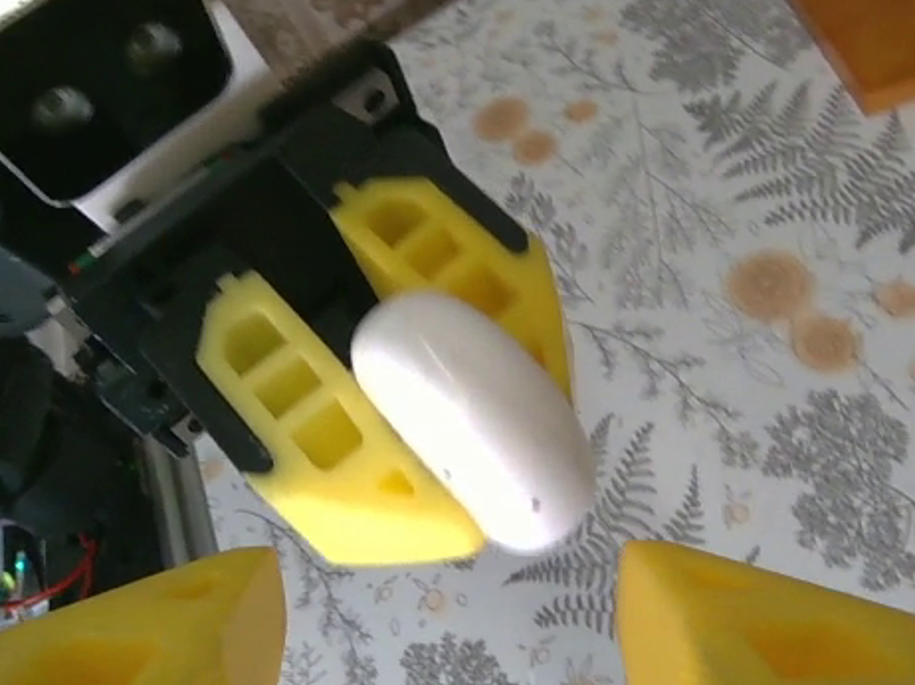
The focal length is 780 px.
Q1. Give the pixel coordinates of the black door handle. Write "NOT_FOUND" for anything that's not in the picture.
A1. NOT_FOUND

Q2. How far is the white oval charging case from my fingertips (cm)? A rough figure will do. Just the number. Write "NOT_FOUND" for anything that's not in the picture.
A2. 3

